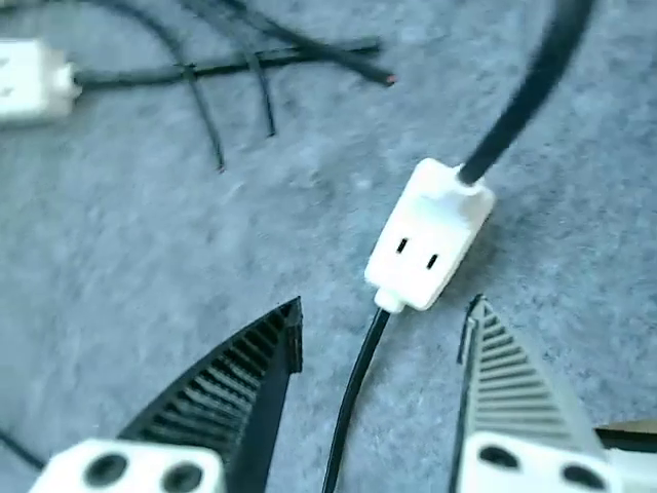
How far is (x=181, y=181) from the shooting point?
20.2 cm

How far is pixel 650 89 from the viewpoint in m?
0.153

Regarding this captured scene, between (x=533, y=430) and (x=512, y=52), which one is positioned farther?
(x=512, y=52)

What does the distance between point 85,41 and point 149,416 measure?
0.186m

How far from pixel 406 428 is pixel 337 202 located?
0.099 metres

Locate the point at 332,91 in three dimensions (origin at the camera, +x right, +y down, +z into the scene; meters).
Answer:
(0.002, -0.060, 0.179)

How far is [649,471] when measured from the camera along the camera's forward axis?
164 millimetres

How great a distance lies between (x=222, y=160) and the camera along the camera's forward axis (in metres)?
0.196

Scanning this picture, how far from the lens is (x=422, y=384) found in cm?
19.0

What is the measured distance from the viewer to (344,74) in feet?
0.580

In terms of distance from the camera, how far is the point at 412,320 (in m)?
0.186

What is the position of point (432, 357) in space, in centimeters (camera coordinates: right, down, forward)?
(4.2, 4.5, 18.7)

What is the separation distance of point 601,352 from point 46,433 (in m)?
0.269

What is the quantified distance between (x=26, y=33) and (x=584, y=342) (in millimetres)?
271

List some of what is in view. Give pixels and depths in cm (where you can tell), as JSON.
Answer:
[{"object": "thin black cord", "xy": [354, 390]}, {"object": "white two-slot socket", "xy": [426, 239], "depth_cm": 16.0}]

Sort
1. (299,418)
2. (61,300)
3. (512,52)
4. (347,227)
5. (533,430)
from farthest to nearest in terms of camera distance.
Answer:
(61,300), (299,418), (347,227), (512,52), (533,430)

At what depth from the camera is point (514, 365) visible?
9.8 centimetres

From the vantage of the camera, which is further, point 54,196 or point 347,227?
point 54,196
